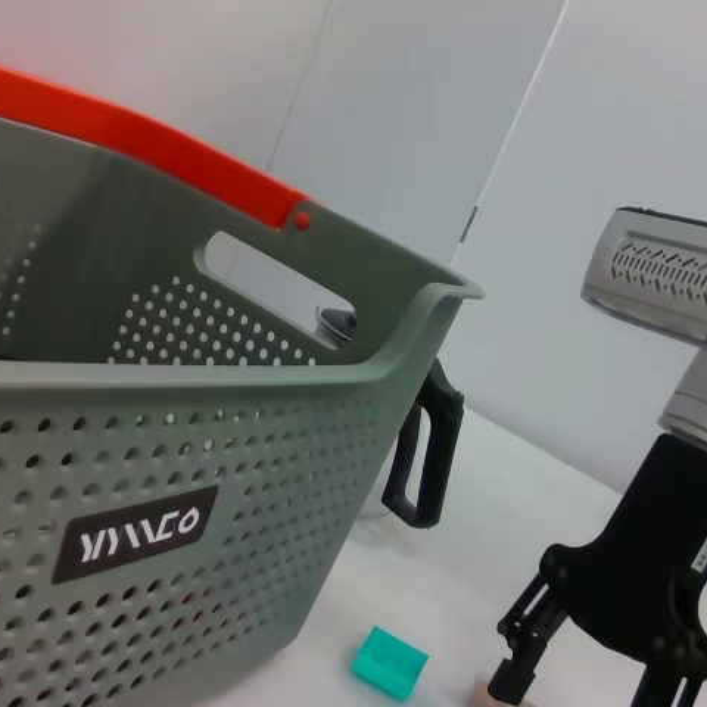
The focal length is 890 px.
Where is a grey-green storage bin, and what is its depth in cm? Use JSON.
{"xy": [143, 522], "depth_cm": 26.8}
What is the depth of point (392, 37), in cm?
70.2
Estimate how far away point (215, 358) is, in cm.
48.9
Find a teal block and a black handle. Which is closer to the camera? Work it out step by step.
Teal block: pixel (389, 663), depth ~ 44.0 cm
Black handle: pixel (438, 398), depth ~ 55.8 cm
Comparison: 44.0 < 55.8
Answer: teal block
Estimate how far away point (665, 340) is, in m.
0.912
